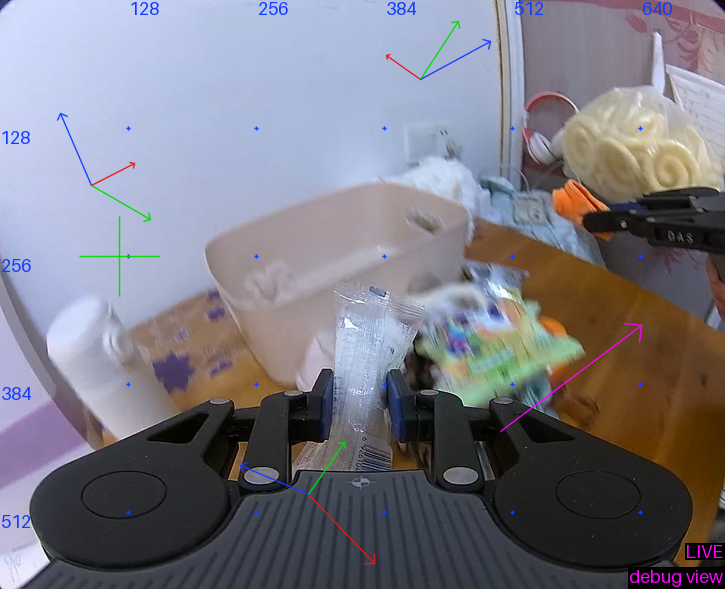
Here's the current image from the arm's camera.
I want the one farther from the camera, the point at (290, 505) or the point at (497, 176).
The point at (497, 176) is more distant.

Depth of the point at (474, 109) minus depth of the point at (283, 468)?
Something like 68.7 cm.

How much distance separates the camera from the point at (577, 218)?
Roughly 24.3 cm.

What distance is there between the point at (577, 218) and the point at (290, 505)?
Roughly 29.5 cm in a straight line.

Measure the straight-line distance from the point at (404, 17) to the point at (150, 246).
About 65.4 cm.

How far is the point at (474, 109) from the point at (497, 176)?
24.5 cm or so.

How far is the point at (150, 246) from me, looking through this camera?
About 45.4 cm from the camera.

